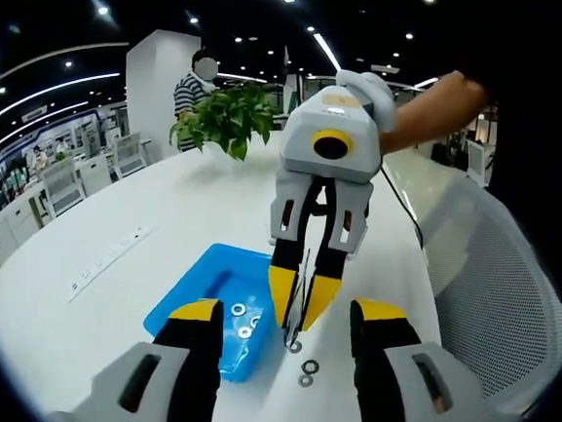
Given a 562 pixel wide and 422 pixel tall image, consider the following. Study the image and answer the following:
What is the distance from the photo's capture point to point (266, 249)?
0.36 m

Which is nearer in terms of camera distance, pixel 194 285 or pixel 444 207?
pixel 194 285

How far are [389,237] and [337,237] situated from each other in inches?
11.35

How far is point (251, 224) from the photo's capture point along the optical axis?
0.44 m

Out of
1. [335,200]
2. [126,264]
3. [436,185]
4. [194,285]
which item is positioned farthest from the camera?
[436,185]

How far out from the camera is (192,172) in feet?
2.57

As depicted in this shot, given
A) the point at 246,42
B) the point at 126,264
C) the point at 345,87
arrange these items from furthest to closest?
the point at 246,42 → the point at 126,264 → the point at 345,87

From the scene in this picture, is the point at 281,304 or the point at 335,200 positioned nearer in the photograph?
the point at 281,304

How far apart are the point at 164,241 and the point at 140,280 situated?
115mm

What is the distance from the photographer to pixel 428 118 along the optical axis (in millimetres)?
197

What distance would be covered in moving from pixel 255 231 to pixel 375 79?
0.35m

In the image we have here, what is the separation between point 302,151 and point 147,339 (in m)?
0.29

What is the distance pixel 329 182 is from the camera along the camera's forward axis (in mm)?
178

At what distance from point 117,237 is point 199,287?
0.32 meters

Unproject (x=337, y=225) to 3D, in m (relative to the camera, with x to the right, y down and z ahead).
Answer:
(0.044, 0.012, 0.158)

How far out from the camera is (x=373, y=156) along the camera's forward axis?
0.13 m

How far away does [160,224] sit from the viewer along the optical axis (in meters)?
0.44

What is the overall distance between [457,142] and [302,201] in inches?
220.40

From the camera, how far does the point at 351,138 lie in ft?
0.39

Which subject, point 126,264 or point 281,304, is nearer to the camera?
point 281,304

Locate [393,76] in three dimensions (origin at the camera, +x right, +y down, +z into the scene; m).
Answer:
(3.138, -3.771, 4.209)

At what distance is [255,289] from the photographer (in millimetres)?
279

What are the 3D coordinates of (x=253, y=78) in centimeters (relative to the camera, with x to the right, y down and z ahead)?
(-73.9, -348.7, 459.2)
